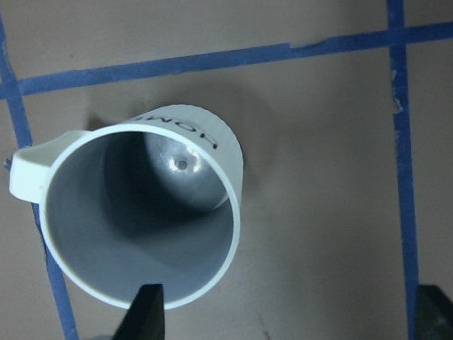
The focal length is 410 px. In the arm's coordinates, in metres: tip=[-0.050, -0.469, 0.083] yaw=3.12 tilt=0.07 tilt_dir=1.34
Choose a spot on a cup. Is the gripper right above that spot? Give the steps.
Cup: pixel (137, 194)
Where the gripper would land: (277, 204)
Offset right in the image ≈ -0.088 m
Offset up in the image ≈ 0.012 m
Image right, in the arm's axes = (cos(yaw), sin(yaw)) = (cos(3.12), sin(3.12)) = (-1.000, 0.022)
Image up, in the arm's axes = (-sin(yaw), cos(yaw)) = (-0.022, -1.000)
Move = offset right × image right + offset up × image up = -0.088 × (-1.000, 0.022) + 0.012 × (-0.022, -1.000) = (0.088, -0.014) m
Target = tip + move = (-0.050, -0.469) + (0.088, -0.014) = (0.038, -0.483) m
Distance to move = √(0.088² + (-0.014)²) = 0.089 m
Lined up (within 0.02 m)? 0.089 ≥ 0.02, so no
